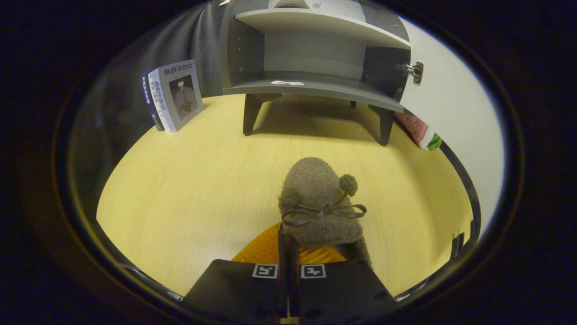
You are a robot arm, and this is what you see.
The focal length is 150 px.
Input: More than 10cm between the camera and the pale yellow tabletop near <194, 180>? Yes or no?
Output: Yes.
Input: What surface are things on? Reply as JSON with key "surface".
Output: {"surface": "pale yellow wooden tabletop"}
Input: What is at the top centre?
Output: a small grey cabinet on legs
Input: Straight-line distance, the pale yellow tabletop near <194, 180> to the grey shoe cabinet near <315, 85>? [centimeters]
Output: 28.5cm.
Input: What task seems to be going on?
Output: The gripper seems to be handling a fuzzy grey shoe, perhaps to put it away.
